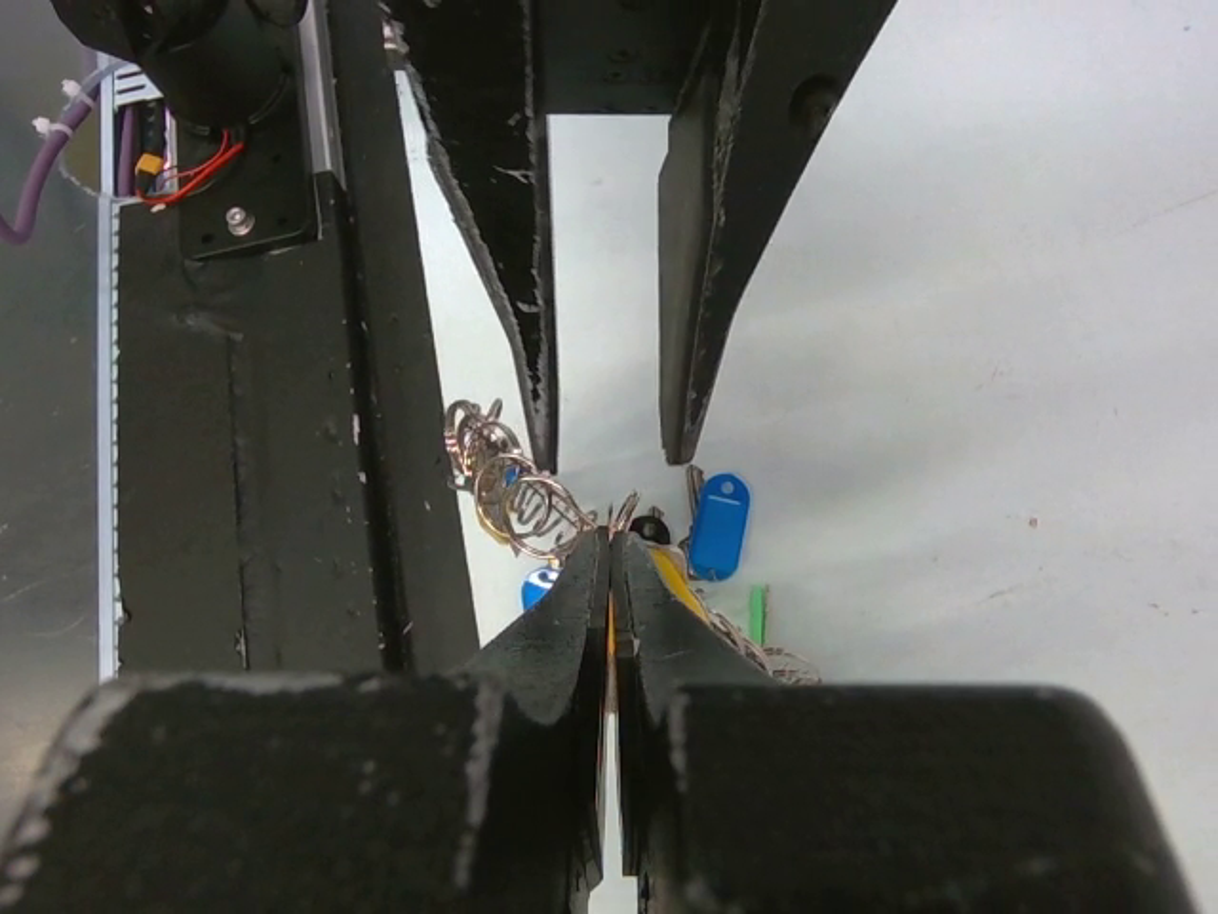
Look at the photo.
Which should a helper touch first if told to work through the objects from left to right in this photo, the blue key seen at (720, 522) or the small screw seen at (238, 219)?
the small screw
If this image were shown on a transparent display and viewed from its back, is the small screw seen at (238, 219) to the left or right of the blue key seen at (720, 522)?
right
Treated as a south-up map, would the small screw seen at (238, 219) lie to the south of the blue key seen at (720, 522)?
yes
